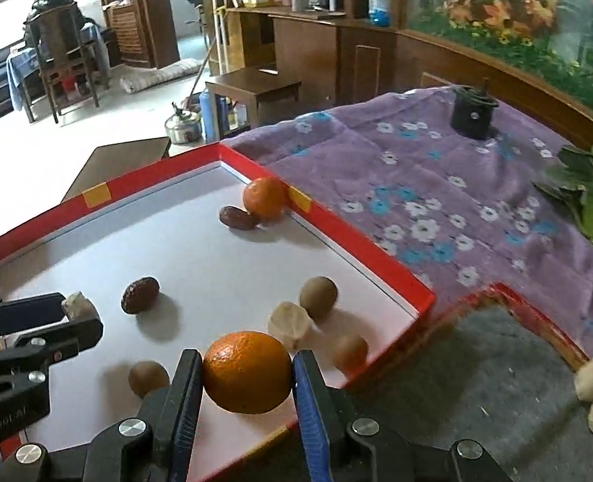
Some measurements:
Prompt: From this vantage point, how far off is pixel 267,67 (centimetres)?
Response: 193.5 cm.

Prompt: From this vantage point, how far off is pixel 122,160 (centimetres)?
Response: 90.0 cm.

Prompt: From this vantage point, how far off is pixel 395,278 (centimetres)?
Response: 23.0 cm.

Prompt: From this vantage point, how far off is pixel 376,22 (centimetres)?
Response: 124.5 cm.

